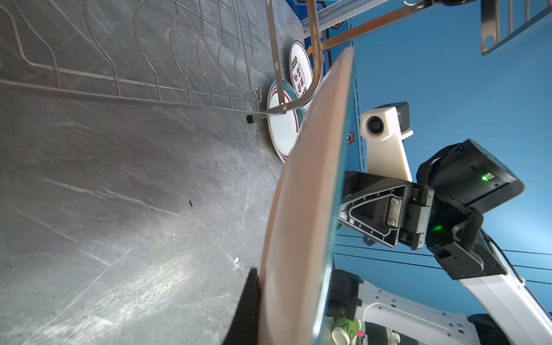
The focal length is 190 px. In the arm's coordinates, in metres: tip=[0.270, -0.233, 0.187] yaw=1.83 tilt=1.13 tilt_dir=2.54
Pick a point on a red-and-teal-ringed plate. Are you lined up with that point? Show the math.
Red-and-teal-ringed plate: at (280, 131)
Going straight down, the gripper lands at: (111, 244)
Offset right in the image ≈ 0.319 m
Offset up in the image ≈ 0.199 m
Image right, in the arm's axes = (cos(yaw), sin(yaw)) = (cos(1.83), sin(1.83)) = (-0.256, 0.967)
Image up, in the arm's axes = (-sin(yaw), cos(yaw)) = (-0.967, -0.256)
Move = offset right * image right + offset up * image up = 0.319 * (-0.256, 0.967) + 0.199 * (-0.967, -0.256) = (-0.274, 0.258) m
New position = tip + move = (0.270, -0.233) + (-0.274, 0.258) = (-0.004, 0.025) m
Length of the move = sqrt((-0.274)^2 + 0.258^2) = 0.376 m
Lined up (within 0.02 m)? 0.376 >= 0.02, so no
